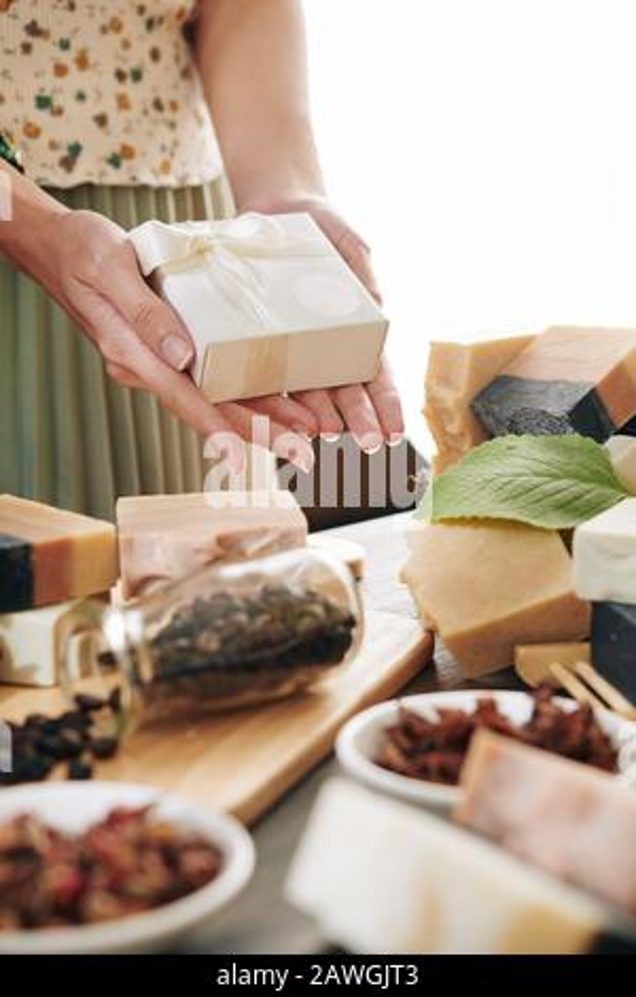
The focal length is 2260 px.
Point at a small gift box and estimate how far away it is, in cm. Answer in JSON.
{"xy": [263, 304], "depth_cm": 90.0}
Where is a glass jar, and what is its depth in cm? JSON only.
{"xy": [221, 637], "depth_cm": 73.7}
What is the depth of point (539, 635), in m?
0.81
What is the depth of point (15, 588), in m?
0.80
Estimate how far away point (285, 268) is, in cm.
92.6
